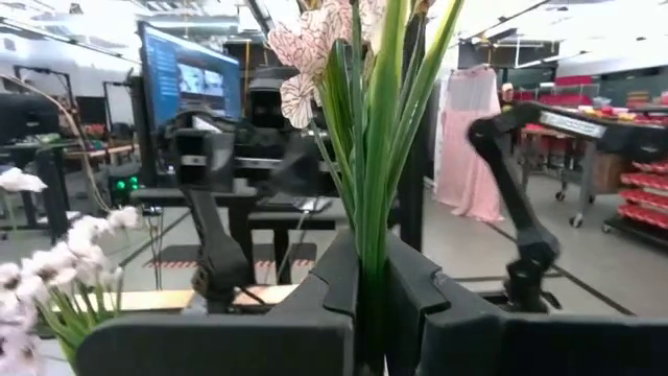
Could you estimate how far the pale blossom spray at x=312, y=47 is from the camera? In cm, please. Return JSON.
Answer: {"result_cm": 10.7}
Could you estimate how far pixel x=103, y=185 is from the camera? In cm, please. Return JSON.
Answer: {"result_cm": 426.9}
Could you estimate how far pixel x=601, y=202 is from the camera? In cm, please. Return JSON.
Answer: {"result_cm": 463.7}
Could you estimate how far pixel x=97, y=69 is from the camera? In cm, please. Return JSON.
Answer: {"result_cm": 464.6}
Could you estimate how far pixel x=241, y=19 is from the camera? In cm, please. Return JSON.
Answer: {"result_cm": 444.9}
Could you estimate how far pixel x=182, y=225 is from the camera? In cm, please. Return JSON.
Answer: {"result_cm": 399.9}
